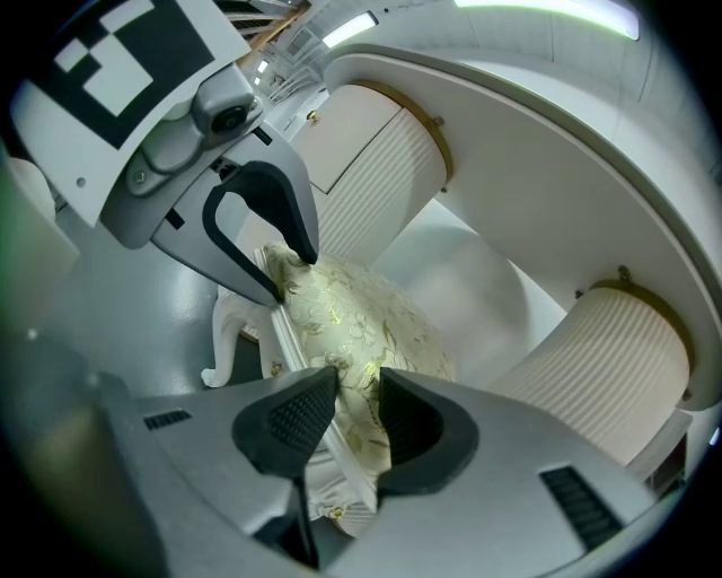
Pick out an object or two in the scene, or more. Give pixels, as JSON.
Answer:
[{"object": "cushion", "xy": [361, 327]}]

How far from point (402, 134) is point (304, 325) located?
357 millimetres

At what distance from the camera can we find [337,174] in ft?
0.93

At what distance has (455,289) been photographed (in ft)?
1.88

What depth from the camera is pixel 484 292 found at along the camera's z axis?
0.51 m

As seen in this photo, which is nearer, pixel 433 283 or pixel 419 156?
pixel 419 156

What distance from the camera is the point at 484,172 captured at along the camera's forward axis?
26.1 centimetres

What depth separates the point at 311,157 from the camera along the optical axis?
0.28 meters

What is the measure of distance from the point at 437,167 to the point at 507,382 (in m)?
0.45

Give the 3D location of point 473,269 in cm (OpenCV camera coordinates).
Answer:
(41.1, -5.7, 54.4)

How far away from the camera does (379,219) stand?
355 mm

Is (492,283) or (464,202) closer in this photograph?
(464,202)

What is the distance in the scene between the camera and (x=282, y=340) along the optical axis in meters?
0.12

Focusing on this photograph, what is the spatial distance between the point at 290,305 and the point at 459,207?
61.3 cm

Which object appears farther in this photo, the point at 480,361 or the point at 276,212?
the point at 480,361

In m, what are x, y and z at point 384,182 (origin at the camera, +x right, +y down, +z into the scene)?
(0.049, -0.201, 0.301)

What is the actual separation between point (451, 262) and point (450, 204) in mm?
214

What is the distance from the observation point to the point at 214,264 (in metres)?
0.08
